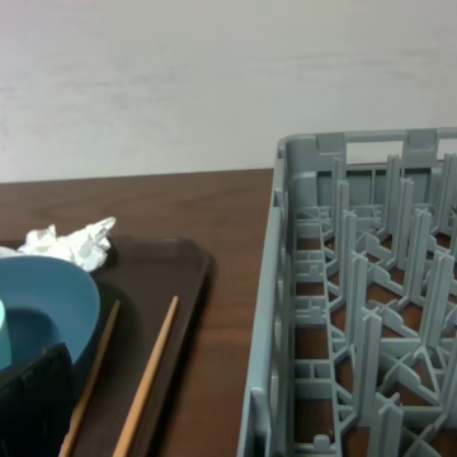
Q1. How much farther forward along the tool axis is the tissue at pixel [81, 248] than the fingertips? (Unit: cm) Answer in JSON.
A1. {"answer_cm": 29.0}

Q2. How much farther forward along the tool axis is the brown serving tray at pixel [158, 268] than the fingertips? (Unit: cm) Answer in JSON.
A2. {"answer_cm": 28.6}

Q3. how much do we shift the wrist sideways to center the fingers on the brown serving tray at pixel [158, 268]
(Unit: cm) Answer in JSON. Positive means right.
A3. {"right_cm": -11.2}

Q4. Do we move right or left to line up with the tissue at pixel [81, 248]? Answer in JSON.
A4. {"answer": "left"}

